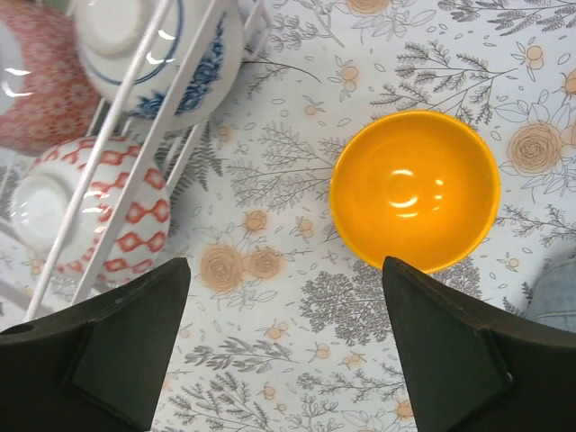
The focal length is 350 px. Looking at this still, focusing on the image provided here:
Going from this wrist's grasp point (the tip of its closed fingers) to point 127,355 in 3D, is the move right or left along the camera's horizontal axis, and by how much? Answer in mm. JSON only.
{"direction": "left", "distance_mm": 41}

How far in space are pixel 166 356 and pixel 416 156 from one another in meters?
0.217

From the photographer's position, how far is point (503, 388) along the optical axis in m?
0.065

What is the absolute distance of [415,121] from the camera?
0.773 ft

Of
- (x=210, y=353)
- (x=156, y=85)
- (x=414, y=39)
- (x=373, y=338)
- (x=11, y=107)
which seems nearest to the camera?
(x=156, y=85)

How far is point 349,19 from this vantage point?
11.06 inches

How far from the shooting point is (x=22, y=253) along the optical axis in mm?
356

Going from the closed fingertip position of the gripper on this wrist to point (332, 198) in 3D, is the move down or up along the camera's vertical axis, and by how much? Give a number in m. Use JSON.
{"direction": "up", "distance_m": 0.034}

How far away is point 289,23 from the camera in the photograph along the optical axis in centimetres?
28.8

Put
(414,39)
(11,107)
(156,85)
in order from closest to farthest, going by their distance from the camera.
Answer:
1. (156,85)
2. (11,107)
3. (414,39)

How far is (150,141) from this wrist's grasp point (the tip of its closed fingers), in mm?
121

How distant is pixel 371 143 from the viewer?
25.2 centimetres

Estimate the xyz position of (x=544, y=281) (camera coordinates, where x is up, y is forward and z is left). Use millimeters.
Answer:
(-48, 274, -201)

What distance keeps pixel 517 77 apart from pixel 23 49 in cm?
35.3

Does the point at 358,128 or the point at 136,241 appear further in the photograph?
the point at 358,128

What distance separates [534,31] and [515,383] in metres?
0.302

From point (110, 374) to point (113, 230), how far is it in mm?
163

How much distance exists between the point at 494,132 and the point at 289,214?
17.8 cm

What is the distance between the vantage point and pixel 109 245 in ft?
0.756

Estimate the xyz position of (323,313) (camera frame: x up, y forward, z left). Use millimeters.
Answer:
(-85, 319, -32)

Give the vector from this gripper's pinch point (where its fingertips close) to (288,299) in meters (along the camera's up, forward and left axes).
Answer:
(-0.053, 0.173, -0.001)

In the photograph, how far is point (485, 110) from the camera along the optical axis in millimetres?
276

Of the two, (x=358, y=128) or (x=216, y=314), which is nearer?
(x=358, y=128)

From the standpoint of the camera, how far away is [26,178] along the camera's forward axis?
0.228 metres

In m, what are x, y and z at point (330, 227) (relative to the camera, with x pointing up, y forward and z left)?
(-0.006, 0.307, -0.037)

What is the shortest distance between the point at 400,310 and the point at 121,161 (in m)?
0.206

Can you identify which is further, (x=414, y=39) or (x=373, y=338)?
(x=373, y=338)
